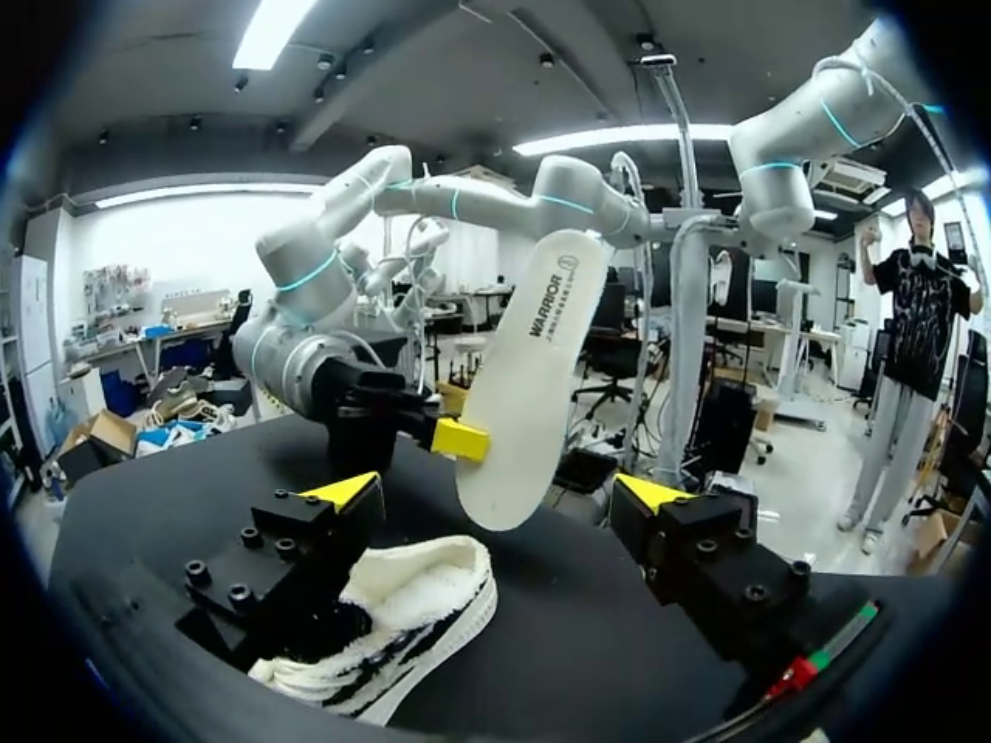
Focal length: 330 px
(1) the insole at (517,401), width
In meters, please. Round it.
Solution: around 0.07 meters
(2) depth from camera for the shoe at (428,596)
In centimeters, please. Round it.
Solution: around 21 centimeters
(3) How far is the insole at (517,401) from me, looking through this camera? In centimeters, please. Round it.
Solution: around 24 centimeters
